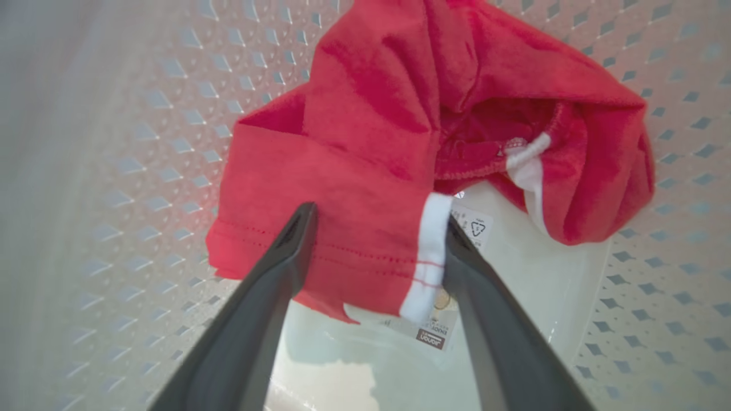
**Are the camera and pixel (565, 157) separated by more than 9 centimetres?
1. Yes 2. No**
1. Yes

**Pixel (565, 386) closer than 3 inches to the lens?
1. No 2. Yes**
2. Yes

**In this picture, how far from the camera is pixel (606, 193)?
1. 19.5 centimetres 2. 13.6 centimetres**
2. 13.6 centimetres

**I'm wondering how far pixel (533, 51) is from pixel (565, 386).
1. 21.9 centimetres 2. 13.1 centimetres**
2. 13.1 centimetres

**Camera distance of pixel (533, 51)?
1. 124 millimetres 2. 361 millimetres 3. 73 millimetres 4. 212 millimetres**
1. 124 millimetres

